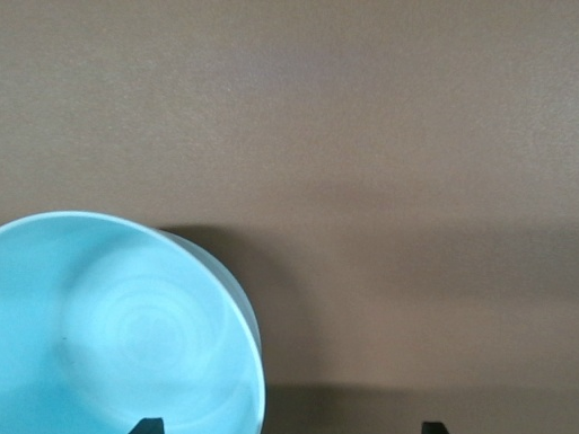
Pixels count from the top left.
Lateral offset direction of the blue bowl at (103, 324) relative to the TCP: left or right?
left

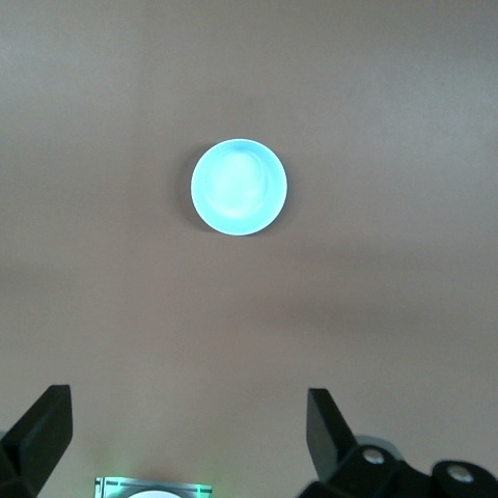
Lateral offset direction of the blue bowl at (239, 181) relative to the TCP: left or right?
right

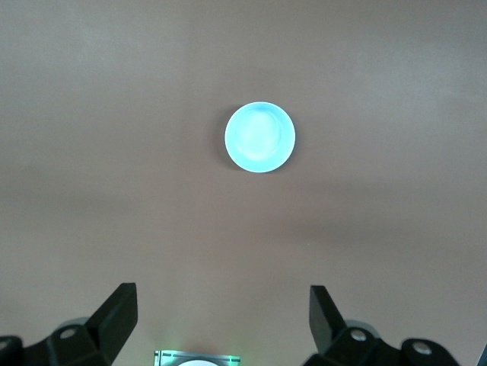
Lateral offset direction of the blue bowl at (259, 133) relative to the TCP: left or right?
right

